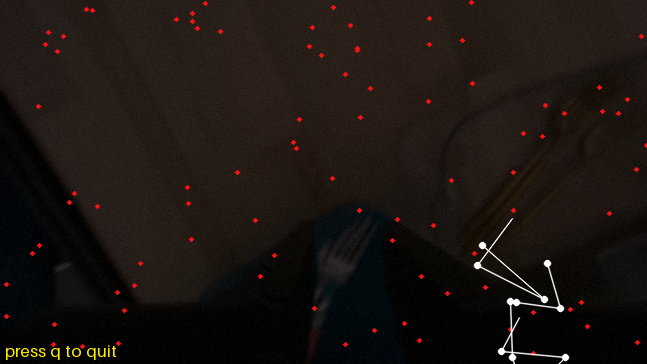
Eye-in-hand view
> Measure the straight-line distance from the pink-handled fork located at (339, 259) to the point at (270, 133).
The distance separating the pink-handled fork located at (339, 259) and the point at (270, 133) is roughly 4.7 inches.
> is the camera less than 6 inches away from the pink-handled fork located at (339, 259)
no
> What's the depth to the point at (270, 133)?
The scene depth at the point at (270, 133) is 10.4 inches.
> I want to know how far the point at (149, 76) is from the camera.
The point at (149, 76) appears at a camera distance of 9.7 inches.
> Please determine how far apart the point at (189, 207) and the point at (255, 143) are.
Measured point to point, the point at (189, 207) and the point at (255, 143) are 3.0 inches apart.
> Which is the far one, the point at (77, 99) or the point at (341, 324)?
Seen from the camera, of the point at (77, 99) and the point at (341, 324) the further one is the point at (341, 324).
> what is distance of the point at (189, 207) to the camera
The point at (189, 207) lies at roughly 10.6 inches from the camera.
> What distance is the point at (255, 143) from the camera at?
Judging by eye, the point at (255, 143) is 10.4 inches from the camera.
